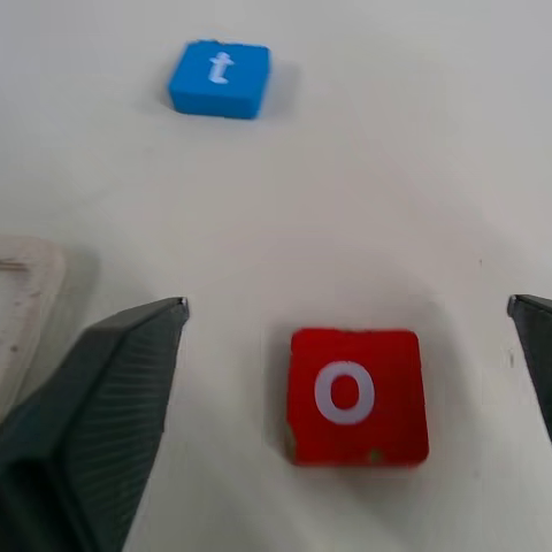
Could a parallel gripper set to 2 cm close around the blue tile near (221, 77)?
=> no
